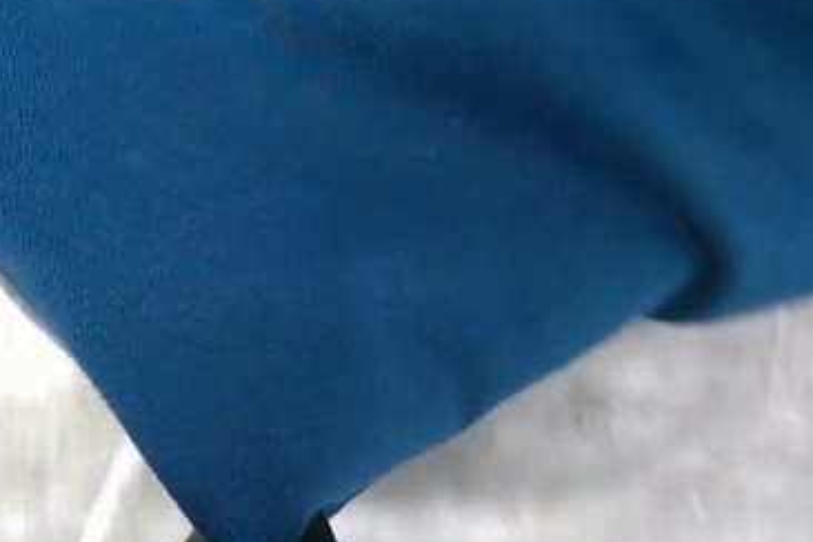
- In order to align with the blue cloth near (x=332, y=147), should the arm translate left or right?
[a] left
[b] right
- b
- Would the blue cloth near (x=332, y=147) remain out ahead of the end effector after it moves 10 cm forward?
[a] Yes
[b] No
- b
